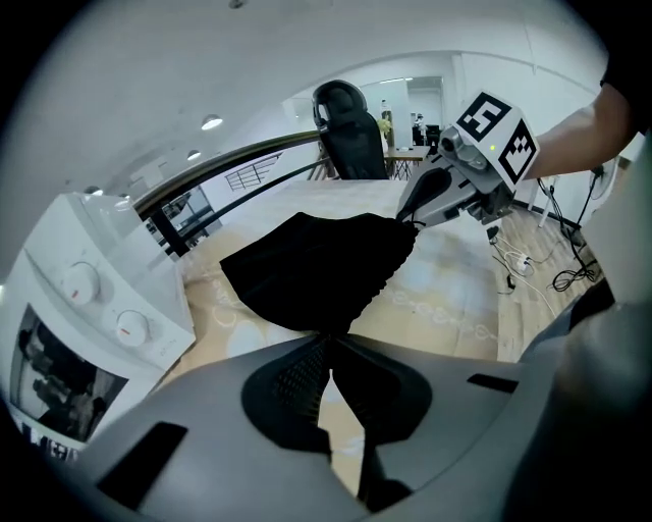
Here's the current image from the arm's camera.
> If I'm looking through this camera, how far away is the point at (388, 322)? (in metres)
0.155 m
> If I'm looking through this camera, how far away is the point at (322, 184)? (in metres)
0.634 m
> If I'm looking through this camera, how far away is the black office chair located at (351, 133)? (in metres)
0.470 m
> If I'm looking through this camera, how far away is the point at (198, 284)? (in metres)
0.282 m
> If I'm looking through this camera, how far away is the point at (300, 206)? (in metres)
0.479 m
